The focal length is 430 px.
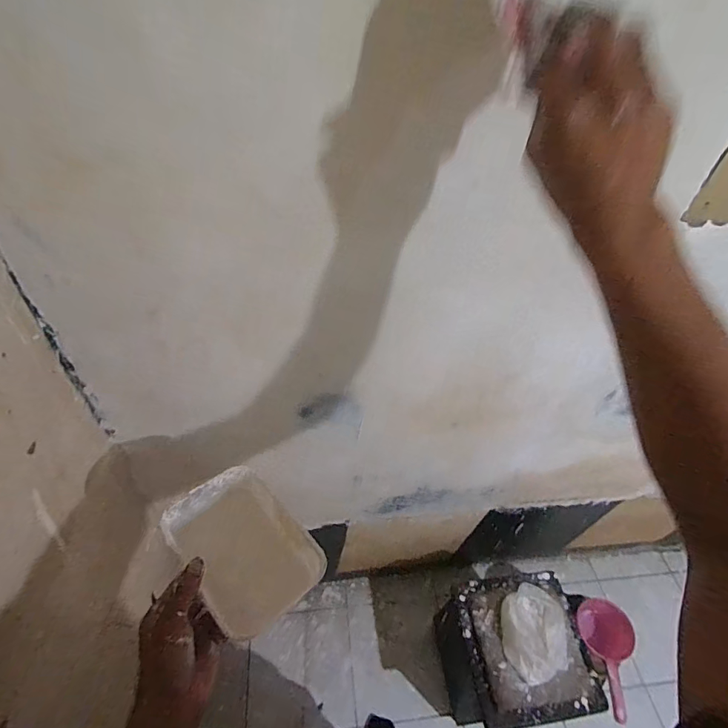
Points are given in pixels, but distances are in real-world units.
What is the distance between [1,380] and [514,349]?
61.8 centimetres

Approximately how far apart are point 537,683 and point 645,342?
958 mm

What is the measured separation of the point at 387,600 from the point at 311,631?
9.72 inches

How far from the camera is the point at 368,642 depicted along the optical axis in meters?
1.26

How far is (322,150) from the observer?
0.39 meters

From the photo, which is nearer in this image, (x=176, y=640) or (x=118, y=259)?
(x=176, y=640)

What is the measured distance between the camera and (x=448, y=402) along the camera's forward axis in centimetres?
72.2

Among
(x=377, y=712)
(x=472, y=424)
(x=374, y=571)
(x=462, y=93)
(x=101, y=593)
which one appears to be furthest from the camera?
(x=374, y=571)

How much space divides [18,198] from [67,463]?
31.6 centimetres

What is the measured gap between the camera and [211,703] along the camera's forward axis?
111.4cm

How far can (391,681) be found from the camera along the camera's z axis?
1193 millimetres

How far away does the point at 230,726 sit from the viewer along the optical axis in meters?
1.11

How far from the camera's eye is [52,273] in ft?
1.49

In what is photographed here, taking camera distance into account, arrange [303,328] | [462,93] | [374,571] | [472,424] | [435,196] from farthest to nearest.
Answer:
1. [374,571]
2. [472,424]
3. [303,328]
4. [435,196]
5. [462,93]

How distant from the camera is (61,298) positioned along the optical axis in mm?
477

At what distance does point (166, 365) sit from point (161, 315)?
87mm

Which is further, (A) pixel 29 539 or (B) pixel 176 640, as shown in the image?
(A) pixel 29 539

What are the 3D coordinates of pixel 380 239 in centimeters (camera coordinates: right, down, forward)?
(1.8, -13.6, 46.3)

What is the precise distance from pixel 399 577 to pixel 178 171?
4.344 ft

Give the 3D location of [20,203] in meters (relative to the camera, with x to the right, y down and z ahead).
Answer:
(-0.313, -0.146, 0.389)

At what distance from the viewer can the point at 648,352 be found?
11.41 inches

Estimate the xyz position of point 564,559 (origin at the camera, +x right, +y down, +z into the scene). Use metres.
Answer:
(0.697, 0.679, 1.484)

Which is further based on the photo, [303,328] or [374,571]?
[374,571]
